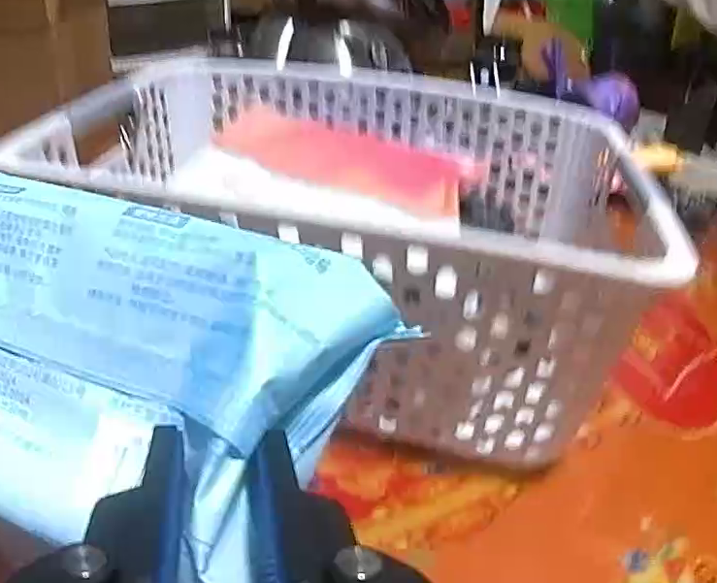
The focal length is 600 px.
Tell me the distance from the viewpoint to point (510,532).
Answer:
24.5cm or so.
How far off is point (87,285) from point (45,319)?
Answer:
I get 1.4cm.
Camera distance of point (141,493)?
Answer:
It's roughly 8.9cm from the lens.
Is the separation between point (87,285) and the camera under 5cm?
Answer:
no
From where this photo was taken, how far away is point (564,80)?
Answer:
Approximately 61.3cm.
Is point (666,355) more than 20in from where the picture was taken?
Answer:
no
